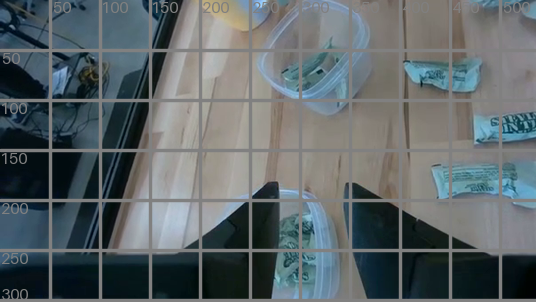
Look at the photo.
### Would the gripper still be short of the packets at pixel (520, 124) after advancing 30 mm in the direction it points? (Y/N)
Y

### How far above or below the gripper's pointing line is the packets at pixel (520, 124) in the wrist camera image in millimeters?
Up: 7 mm

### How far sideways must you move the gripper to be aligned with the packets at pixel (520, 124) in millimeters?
Right: 137 mm

